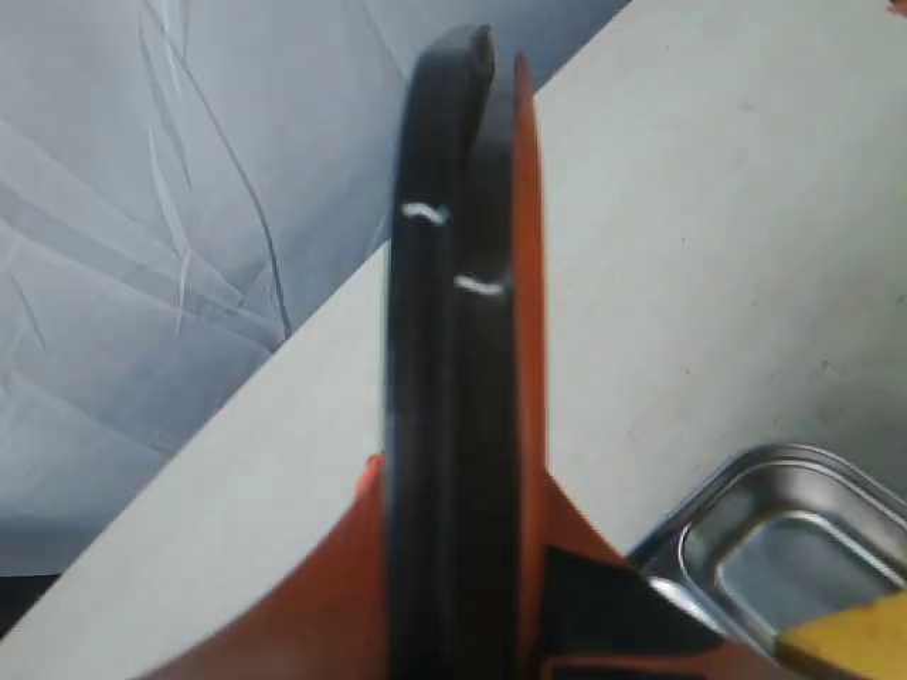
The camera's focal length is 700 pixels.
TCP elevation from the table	28.8 centimetres
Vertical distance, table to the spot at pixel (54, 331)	9.6 centimetres
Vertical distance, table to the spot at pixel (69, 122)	20.3 centimetres
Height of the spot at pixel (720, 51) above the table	0.0 centimetres
